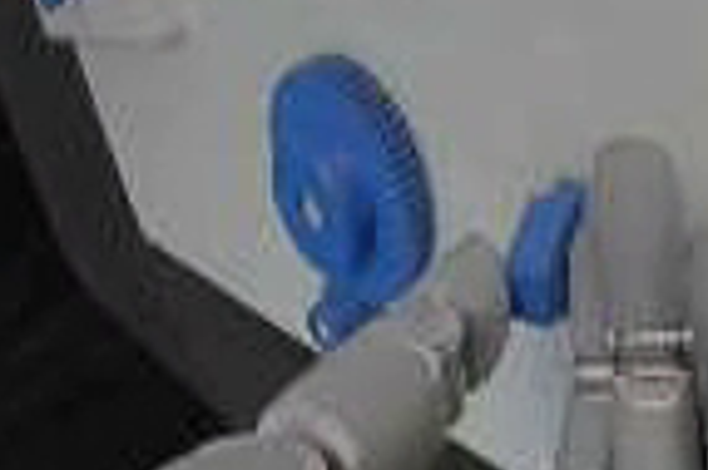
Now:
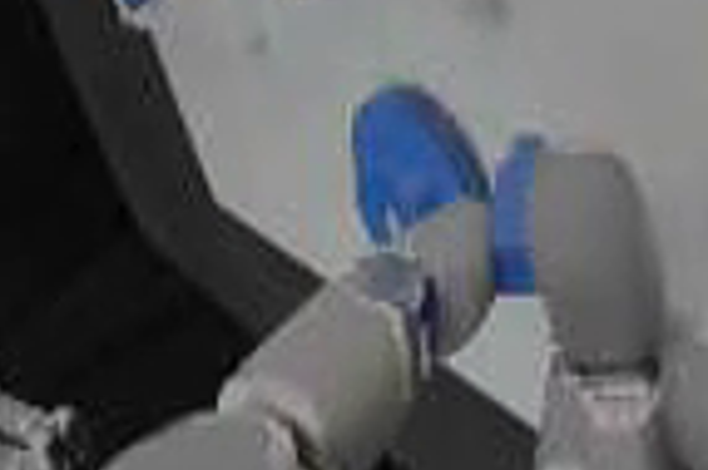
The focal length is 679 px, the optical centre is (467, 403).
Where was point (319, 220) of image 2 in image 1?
[240, 232]
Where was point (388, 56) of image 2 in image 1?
[307, 20]
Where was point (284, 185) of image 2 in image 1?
[203, 197]
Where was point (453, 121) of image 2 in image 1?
[378, 85]
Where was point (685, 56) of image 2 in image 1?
out of view
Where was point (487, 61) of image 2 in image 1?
[415, 4]
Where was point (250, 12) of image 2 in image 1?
out of view
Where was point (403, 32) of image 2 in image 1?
out of view
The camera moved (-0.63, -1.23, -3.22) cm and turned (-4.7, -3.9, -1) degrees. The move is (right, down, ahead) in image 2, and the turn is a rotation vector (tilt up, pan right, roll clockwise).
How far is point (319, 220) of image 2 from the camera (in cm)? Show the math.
Match in image 1: (240, 232)
Lens distortion: too large to triangulate
Estimated depth: about 30.7 cm
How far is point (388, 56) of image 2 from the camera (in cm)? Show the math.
Match in image 1: (307, 20)
Lens distortion: too large to triangulate
Estimated depth: about 20.0 cm
